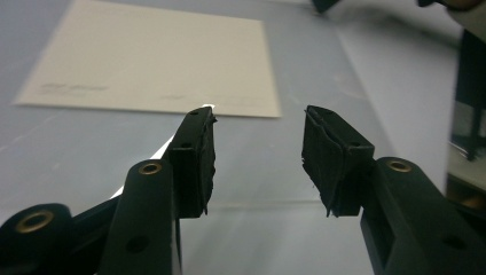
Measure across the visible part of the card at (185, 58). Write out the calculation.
Real size ≈ 18.4 cm
Edge pixels: (44, 52), (269, 63)
Apparent size = √((269 - 44)² + (63 - 52)²) = 225 px
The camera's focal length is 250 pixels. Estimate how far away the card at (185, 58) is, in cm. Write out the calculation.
Distance = focal length × real size / apparent size = 250 × 18.4 / 225 = 20.4 cm
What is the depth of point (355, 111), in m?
0.216
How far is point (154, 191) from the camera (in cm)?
6.6
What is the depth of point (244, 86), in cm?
20.8
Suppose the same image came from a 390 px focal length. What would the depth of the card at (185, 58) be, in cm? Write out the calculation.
Distance = focal length × real size / apparent size = 390 × 18.4 / 225 = 31.9 cm
